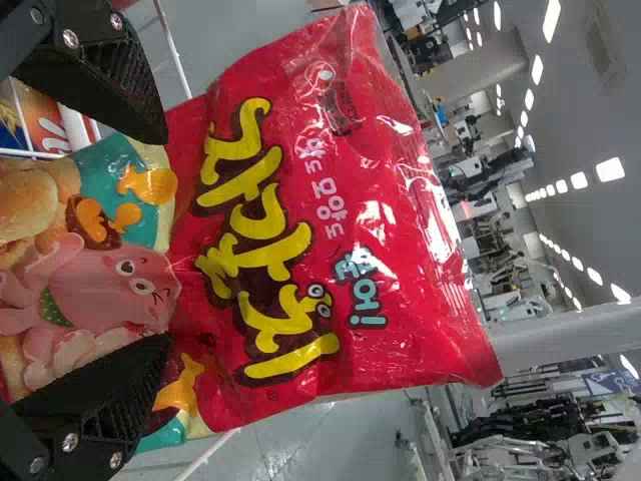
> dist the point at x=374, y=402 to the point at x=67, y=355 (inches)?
108 in
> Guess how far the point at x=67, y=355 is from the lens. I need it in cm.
17 cm
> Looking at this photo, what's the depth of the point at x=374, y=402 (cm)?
266 cm
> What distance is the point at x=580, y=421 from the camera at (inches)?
117 in
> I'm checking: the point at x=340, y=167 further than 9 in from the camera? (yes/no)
No
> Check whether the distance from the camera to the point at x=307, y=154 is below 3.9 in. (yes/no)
No
